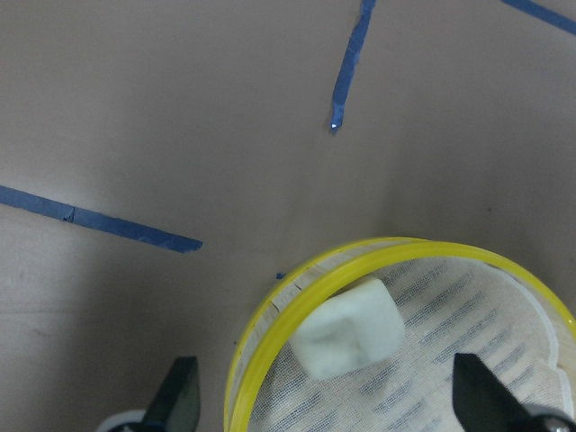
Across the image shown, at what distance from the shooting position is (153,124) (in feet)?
0.85

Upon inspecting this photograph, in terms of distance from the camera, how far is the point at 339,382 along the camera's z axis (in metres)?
0.25

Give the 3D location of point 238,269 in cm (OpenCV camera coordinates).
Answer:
(-3.3, 3.3, 26.8)

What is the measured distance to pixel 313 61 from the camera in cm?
27.7

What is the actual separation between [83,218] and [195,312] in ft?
0.29

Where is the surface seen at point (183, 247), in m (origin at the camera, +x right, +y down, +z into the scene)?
(-0.067, 0.018, 0.261)

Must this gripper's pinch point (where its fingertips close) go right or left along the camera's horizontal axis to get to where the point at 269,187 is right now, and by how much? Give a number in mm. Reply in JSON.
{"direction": "left", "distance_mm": 26}

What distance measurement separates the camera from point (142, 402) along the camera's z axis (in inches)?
10.11

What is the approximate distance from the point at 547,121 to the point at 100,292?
13.08 inches

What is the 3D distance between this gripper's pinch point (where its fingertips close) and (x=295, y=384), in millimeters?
97

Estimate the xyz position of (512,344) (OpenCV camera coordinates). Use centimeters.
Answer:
(14.4, 8.2, 27.0)

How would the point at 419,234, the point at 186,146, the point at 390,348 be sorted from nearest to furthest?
the point at 390,348 → the point at 186,146 → the point at 419,234

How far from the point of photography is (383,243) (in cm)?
27.1

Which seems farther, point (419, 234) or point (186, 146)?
point (419, 234)

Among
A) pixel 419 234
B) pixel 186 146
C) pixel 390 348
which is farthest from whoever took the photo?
pixel 419 234

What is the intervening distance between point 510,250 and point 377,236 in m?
0.10

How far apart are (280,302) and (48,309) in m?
0.14

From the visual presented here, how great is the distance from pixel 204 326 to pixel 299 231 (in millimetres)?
85

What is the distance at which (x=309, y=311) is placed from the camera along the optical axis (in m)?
0.21

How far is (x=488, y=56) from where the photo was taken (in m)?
0.30

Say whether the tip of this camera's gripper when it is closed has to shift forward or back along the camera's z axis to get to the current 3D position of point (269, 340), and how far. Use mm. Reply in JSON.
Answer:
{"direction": "forward", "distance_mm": 46}

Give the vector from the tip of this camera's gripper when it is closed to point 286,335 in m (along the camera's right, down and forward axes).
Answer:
(-0.014, 0.001, 0.049)

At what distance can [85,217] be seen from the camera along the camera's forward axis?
25.2 cm

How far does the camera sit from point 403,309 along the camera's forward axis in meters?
0.26

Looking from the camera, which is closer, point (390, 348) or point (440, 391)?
point (390, 348)

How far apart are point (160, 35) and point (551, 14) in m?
0.28

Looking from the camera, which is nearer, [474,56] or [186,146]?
[186,146]
